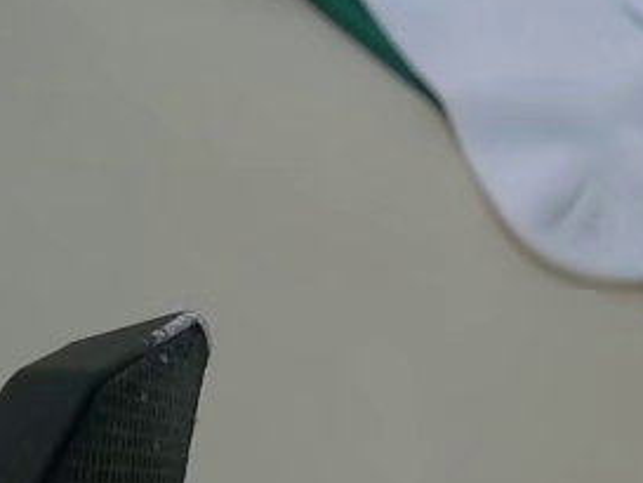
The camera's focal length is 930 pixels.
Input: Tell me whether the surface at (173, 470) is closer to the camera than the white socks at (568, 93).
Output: Yes.
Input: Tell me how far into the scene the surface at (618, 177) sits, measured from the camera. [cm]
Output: About 24.4 cm.
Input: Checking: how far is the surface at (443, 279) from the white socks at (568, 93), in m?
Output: About 0.082 m.
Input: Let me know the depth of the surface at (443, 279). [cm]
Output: About 21.3 cm.
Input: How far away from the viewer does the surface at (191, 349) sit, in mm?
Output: About 101 mm.
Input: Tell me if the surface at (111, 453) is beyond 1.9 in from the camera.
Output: Yes.
